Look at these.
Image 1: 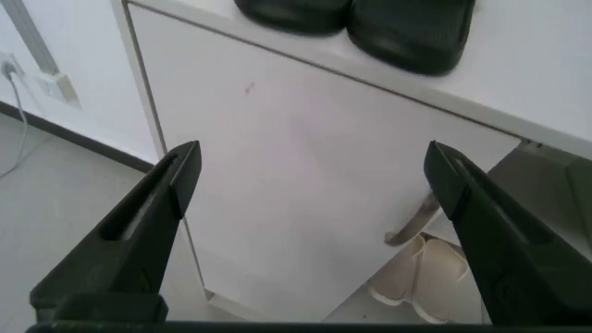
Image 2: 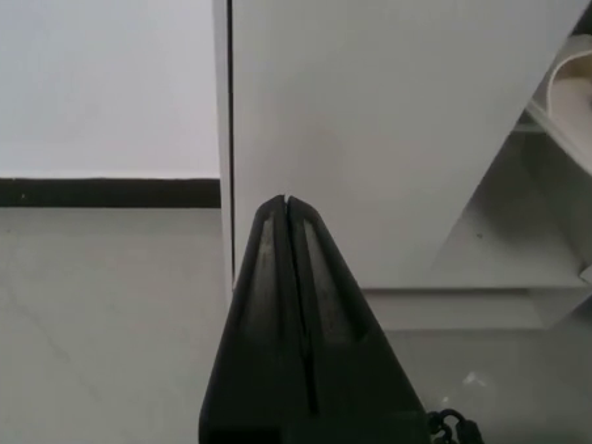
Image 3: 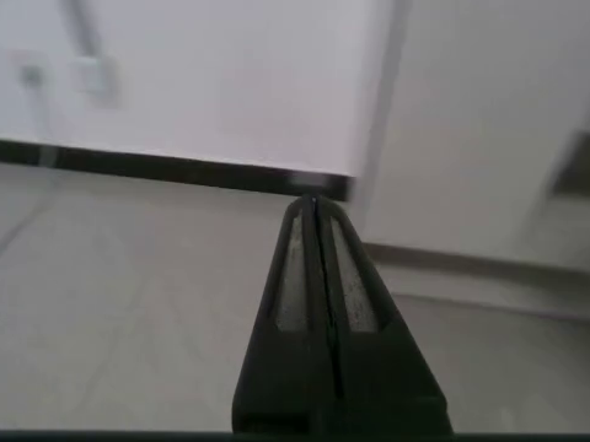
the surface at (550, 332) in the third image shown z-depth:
65.6 centimeters
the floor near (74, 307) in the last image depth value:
65.4 centimeters
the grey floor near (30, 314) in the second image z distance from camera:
55.0 centimeters
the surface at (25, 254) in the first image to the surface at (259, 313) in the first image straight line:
59.7 centimeters
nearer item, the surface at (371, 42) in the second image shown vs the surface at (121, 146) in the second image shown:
the surface at (371, 42) in the second image shown
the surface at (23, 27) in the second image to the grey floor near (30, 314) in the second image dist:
37.2 centimeters
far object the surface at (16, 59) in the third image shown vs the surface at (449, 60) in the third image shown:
the surface at (16, 59) in the third image shown
